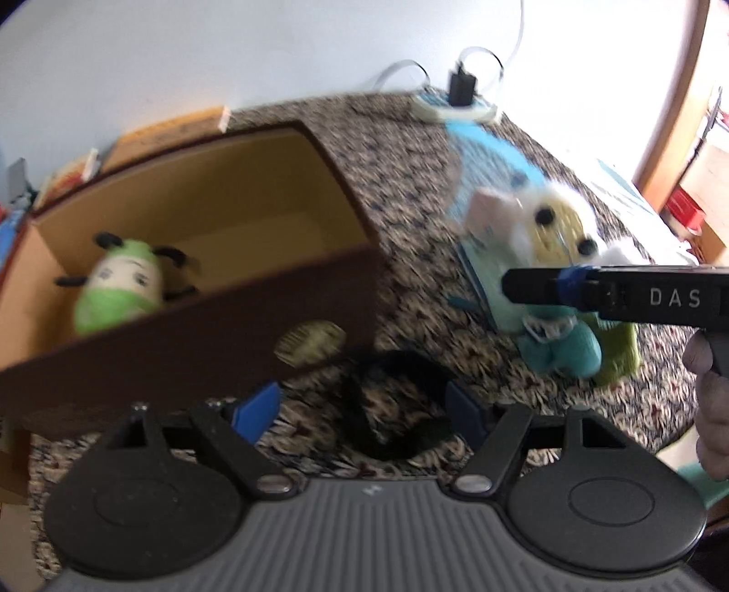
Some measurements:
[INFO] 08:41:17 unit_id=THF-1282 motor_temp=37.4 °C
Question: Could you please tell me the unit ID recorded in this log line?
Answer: The unit ID recorded is THF-1282.

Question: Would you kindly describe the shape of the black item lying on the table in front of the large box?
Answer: It is an open loop with roughly four sides and rounded corners.

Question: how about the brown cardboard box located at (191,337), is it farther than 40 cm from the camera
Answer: no

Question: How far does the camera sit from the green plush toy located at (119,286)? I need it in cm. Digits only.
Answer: 20.0

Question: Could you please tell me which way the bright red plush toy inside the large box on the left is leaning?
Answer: That toy is green, not red.

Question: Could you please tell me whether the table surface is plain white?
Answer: No, it is speckled.

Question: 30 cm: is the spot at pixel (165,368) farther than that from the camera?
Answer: no

